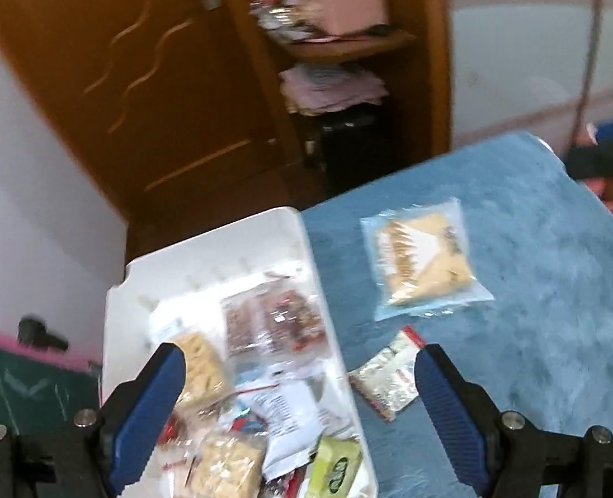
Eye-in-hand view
<question>whats closer to the camera pixel x=99, y=347 or pixel x=98, y=389</question>
<answer>It looks like pixel x=98, y=389 is nearer.</answer>
<question>Am I right that pixel x=575, y=348 is closer to the camera than pixel x=86, y=301, or not?</question>
<answer>yes</answer>
<question>Where along the depth axis is pixel x=490, y=330, counting from the camera?</question>
<answer>Approximately 32.6 cm.</answer>
<question>How far is pixel x=551, y=122 located from pixel x=98, y=389?</question>
<answer>Somewhere around 160.5 cm.</answer>
<question>What is the distance between the camera and pixel x=551, y=122?</question>
<answer>Estimated at 101.1 cm.</answer>
<question>For this image, determine the depth of pixel x=255, y=349.</question>
<answer>Depth: 32.1 cm.</answer>
<question>Estimate the true distance between pixel x=575, y=348 and pixel x=490, y=330.</question>
<answer>Estimated: 11.0 cm.</answer>
